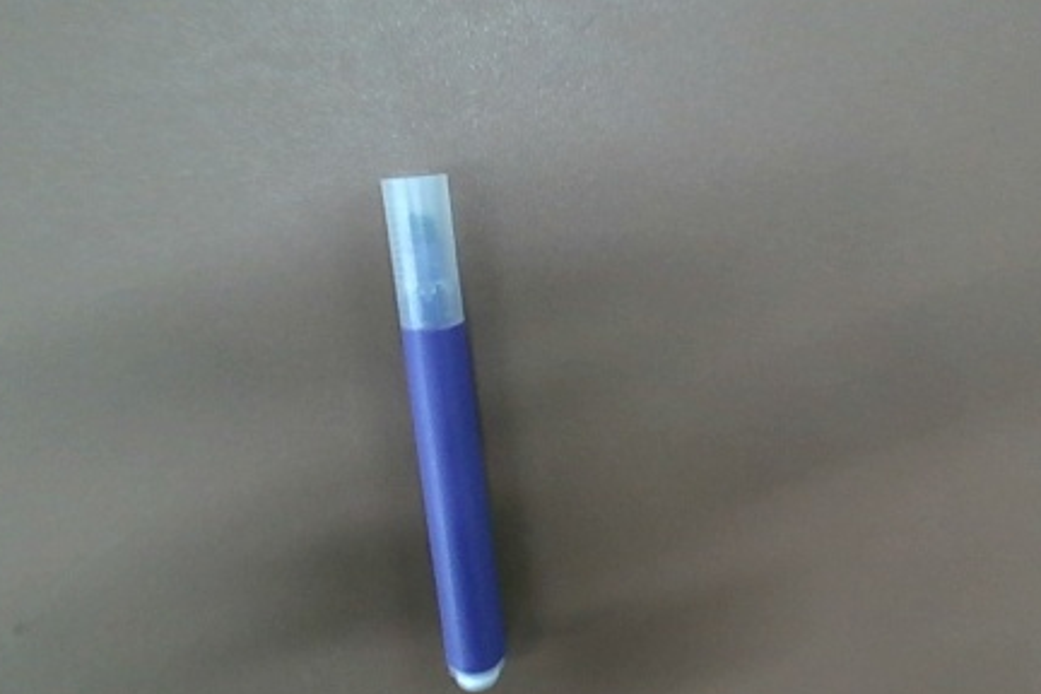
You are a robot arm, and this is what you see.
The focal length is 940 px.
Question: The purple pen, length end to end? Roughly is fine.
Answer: 0.13 meters

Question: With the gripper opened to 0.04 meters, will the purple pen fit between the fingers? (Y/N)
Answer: Y

